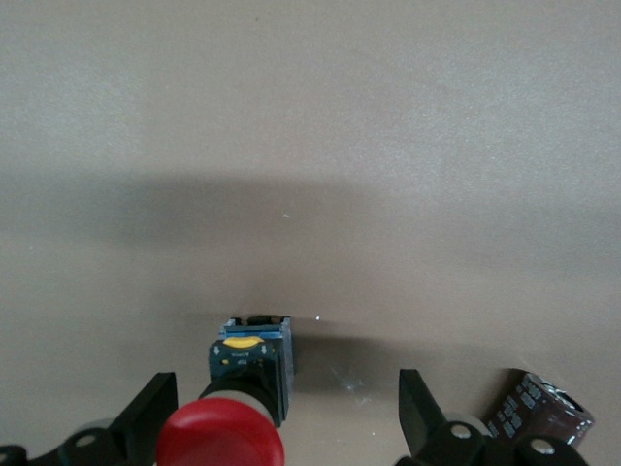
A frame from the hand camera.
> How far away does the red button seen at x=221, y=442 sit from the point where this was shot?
I'd say 10.3 cm.
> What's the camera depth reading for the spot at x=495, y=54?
Estimated at 15.5 cm.
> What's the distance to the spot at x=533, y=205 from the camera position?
Depth: 16.6 cm.
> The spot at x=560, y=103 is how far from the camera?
15.8 cm from the camera.
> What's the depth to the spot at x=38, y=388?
The depth is 19.1 cm.
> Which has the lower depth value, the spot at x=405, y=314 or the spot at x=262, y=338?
Closer: the spot at x=262, y=338
